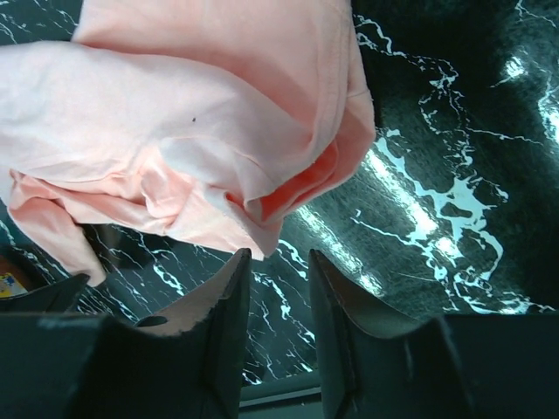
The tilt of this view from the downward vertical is 42°.
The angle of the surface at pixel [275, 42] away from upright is 88°.
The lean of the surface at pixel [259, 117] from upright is 37°.
